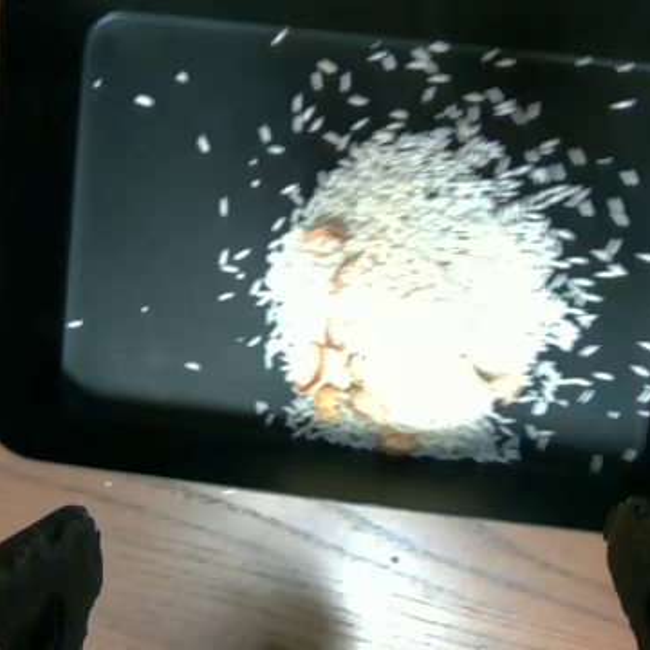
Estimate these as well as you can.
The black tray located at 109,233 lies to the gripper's left.
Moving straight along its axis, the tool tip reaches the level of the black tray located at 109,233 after seventeen centimetres.
